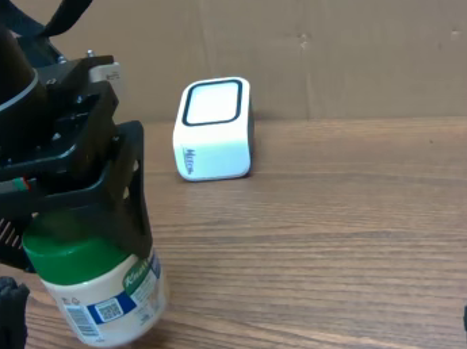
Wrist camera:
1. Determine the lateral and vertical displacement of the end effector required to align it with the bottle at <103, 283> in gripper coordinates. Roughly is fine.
You'd move 9 cm left and 10 cm down.
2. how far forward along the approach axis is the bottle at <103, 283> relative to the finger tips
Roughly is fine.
Approximately 12 cm.
